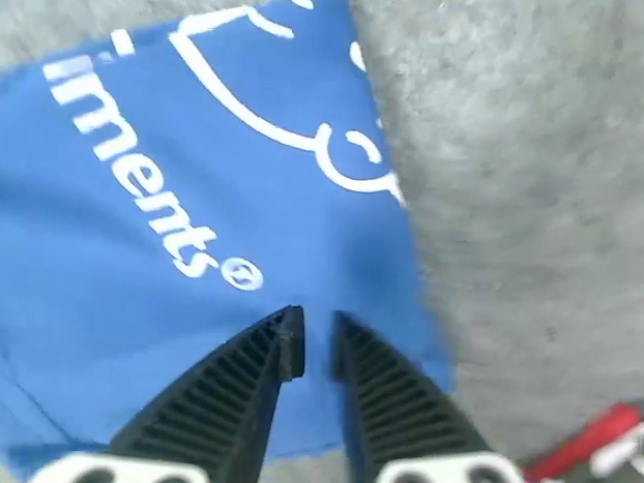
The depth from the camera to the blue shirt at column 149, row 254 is 16 cm.
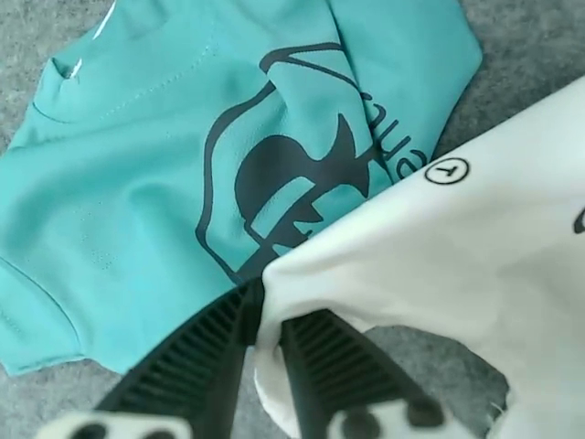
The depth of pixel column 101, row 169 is 16 cm.
